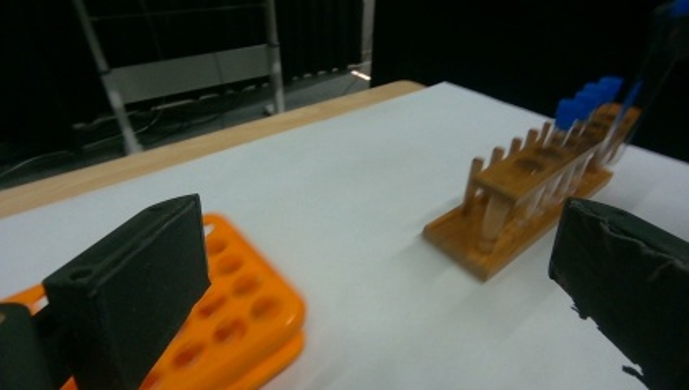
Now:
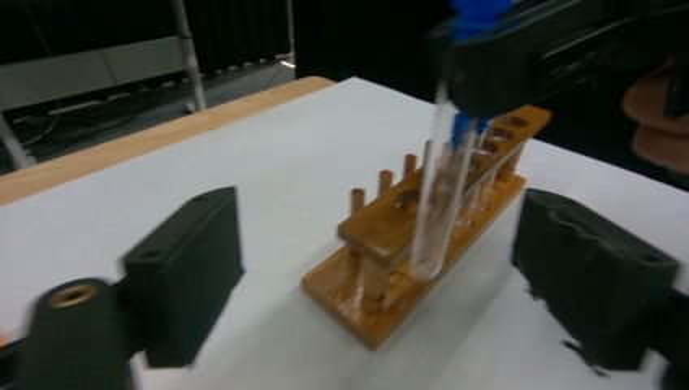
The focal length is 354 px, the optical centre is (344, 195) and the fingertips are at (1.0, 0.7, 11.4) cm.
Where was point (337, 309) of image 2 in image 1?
[453, 250]
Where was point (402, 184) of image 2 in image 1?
[515, 155]
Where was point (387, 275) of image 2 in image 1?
[505, 221]
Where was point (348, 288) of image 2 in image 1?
[463, 235]
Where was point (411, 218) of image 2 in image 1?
[529, 176]
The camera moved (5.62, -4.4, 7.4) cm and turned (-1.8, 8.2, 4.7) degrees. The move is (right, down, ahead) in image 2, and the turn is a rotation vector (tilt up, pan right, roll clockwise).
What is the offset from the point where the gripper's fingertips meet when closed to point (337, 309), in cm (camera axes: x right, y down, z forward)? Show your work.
Same point in image 1: (453, 250)
Lens distortion: small
Corrected for the turn = (453, 250) rotated by (1.8, -8.2, -4.7) degrees = (403, 230)
Parallax in y = 230 - 309 = -79 px
Pixels from centre = 230 - 195 = 35 px
Depth = (focal length × move down - pixels from centre × move ahead) / parallax = (354 × (-4.4) - 35 × 7.4) / (-79) = (-1557.6 - 259) / (-79) = -1816.6 / (-79) = 23.0 cm
Right of the camera = (x - centre x) × depth / focal length = (337 - 344) × 23.0 / 354 = -0.5 cm
Down from the camera = (y - centre y) × depth / focal length = (309 - 195) × 23.0 / 354 = 7.4 cm
Offset = (right, down, depth) - fingertips = (-0.5, 7.4, 23.0) - (1.0, 0.7, 11.4) = (-1.5, 6.7, 11.6) cm
Would the fingertips close on that exact spot? no
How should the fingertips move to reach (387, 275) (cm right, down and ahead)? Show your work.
Same point in image 1: (505, 221)
Lens distortion: small
Corrected for the turn = (505, 221) rotated by (1.8, -8.2, -4.7) degrees = (448, 198)
Parallax in y = 198 - 275 = -77 px
Pixels from centre = 198 - 195 = 3 px
Depth = (focal length × move down - pixels from centre × move ahead) / parallax = (354 × (-4.4) - 3 × 7.4) / (-77) = (-1557.6 - 22.2) / (-77) = -1579.8 / (-77) = 20.5 cm
Right of the camera = (x - centre x) × depth / focal length = (387 - 344) × 20.5 / 354 = 2.5 cm
Down from the camera = (y - centre y) × depth / focal length = (275 - 195) × 20.5 / 354 = 4.6 cm
Offset = (right, down, depth) - fingertips = (2.5, 4.6, 20.5) - (1.0, 0.7, 11.4) = (1.5, 3.9, 9.1) cm
Would the fingertips close on that exact spot? no
